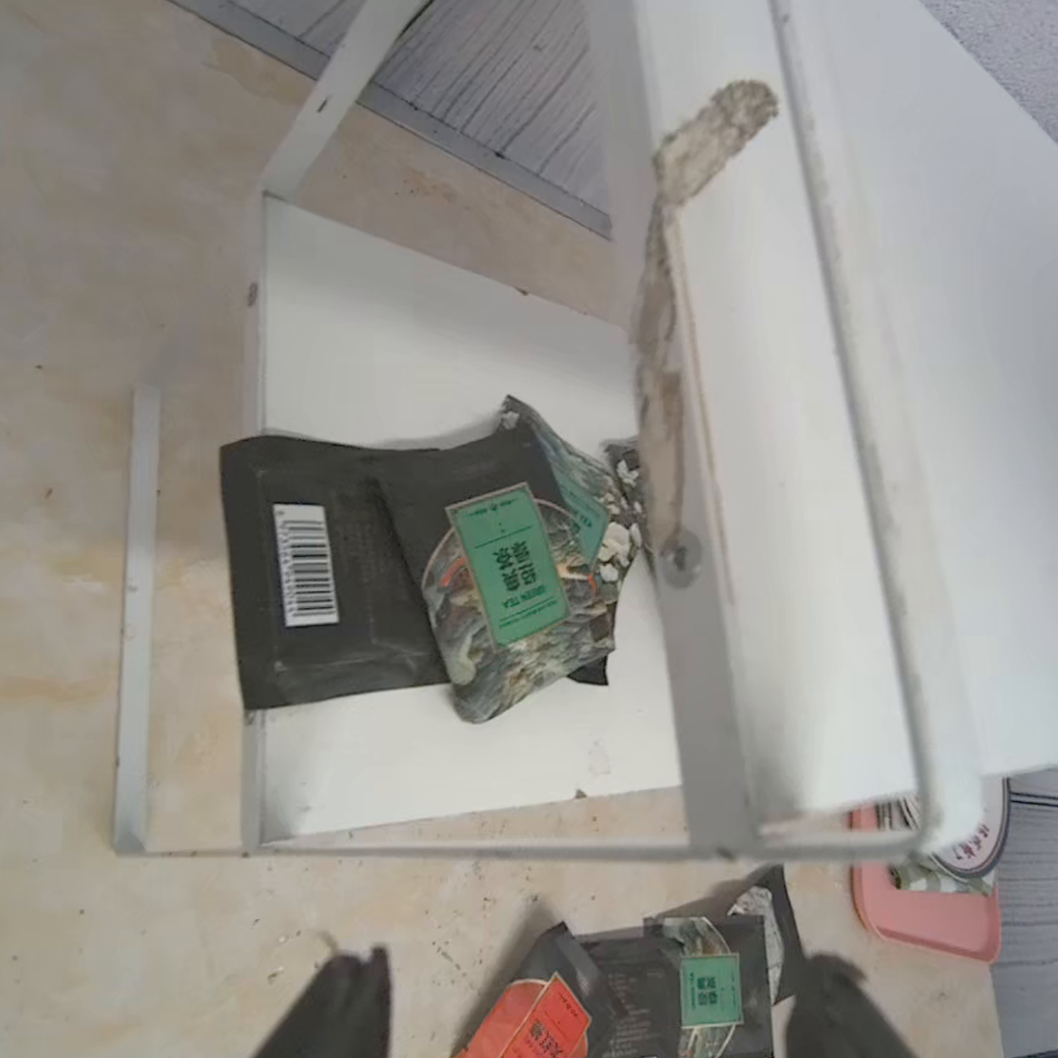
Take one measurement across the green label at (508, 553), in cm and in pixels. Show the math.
Physical size ≈ 4.8 cm
Opposite edges: (487, 497), (538, 631)
Size in pixels = sqrt((538 - 487)^2 + (631 - 497)^2) = 143 px
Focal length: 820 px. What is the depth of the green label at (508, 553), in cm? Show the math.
Depth = focal length * physical size / size in pixels = 820 * 4.8 / 143 = 27.5 cm
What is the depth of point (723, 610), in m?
0.11
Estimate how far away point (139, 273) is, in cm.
40.7
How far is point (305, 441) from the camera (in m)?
0.26
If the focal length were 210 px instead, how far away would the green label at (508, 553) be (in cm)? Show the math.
Depth = focal length * physical size / size in pixels = 210 * 4.8 / 143 = 7.0 cm
